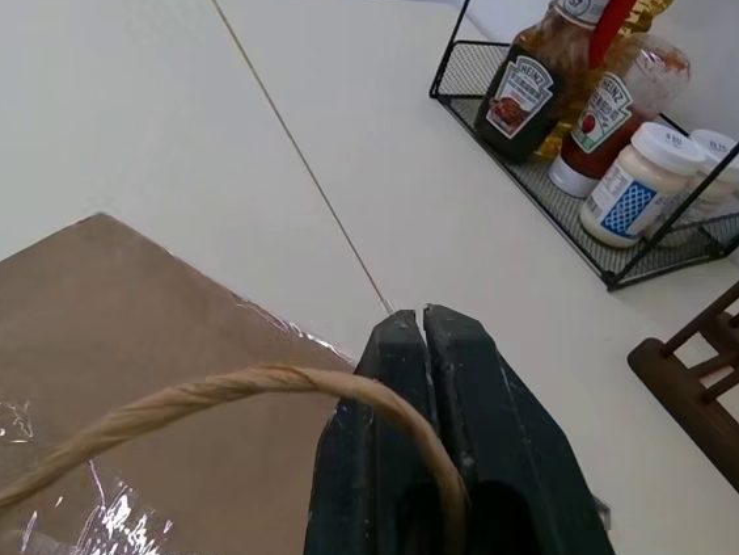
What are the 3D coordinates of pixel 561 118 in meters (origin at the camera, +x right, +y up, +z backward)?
(0.182, 0.150, -0.490)

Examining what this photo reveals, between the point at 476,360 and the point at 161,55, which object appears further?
the point at 161,55

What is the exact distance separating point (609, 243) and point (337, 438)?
446 millimetres

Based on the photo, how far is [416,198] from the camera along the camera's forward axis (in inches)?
16.83

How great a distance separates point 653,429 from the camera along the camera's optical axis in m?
0.338

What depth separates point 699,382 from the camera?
35.8 centimetres

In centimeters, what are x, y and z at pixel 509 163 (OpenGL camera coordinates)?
(13.8, 11.2, -51.1)

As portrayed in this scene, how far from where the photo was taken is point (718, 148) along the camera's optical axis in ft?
1.426

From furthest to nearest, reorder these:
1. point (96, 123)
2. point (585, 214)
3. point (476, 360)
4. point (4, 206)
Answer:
1. point (585, 214)
2. point (96, 123)
3. point (4, 206)
4. point (476, 360)

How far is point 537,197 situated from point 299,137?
0.738ft

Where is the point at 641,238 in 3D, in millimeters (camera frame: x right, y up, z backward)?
(245, 35, -465)

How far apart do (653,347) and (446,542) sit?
0.364 m

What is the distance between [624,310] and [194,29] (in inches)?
18.93

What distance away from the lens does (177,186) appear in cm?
35.5

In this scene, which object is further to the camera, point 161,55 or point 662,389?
point 161,55

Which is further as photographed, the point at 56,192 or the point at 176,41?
the point at 176,41

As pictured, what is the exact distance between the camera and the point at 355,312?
32.6 cm

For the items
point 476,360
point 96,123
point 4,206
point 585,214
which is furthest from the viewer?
point 585,214

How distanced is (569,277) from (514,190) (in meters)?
0.107

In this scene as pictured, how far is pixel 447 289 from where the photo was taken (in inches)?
14.37

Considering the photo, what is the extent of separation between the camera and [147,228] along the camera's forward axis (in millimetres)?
322

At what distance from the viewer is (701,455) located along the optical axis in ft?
1.102

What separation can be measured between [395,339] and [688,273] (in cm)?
49.5
